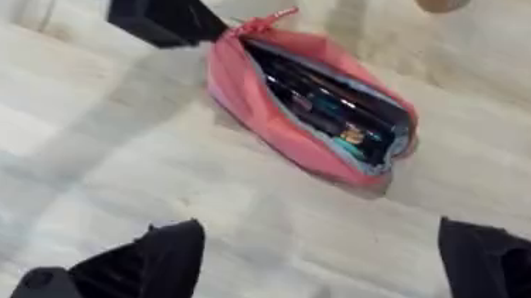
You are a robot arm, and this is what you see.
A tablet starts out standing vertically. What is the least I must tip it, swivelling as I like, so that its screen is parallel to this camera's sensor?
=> 72°
